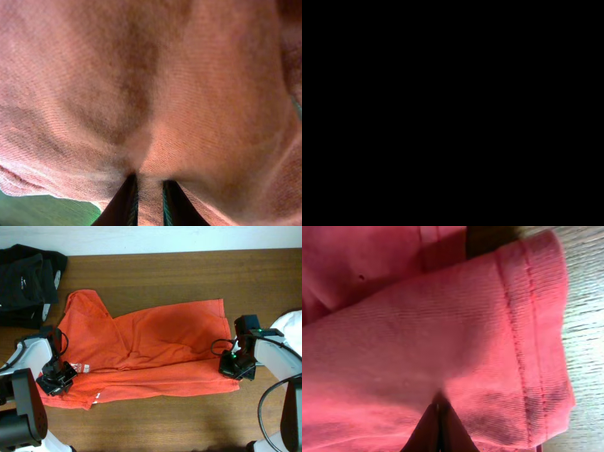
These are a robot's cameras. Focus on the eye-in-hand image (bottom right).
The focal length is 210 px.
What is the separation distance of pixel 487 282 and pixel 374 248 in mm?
45

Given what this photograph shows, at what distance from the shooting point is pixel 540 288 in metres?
0.073

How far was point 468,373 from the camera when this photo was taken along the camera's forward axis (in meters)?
0.090

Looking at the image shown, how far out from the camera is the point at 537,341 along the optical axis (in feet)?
0.274

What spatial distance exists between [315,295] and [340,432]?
0.256 ft

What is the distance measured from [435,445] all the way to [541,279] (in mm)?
62

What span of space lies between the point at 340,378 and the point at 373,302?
0.138 feet

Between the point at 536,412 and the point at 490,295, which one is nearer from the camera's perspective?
the point at 490,295

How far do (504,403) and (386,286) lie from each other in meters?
0.073

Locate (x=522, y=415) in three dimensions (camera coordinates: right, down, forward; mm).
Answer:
(31, 34, 97)

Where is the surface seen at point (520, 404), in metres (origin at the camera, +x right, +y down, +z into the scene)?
(0.030, 0.029, 0.096)

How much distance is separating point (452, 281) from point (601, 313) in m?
0.059

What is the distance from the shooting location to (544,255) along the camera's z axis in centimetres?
6.9

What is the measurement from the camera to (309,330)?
0.292ft

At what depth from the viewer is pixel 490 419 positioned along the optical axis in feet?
0.337

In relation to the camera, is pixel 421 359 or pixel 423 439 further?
pixel 421 359

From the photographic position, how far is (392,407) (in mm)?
104

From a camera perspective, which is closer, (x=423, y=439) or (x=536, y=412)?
(x=423, y=439)

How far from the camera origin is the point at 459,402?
100 millimetres

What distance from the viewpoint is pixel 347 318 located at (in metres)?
0.085

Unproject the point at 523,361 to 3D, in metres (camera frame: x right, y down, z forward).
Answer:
(0.028, 0.009, 0.087)
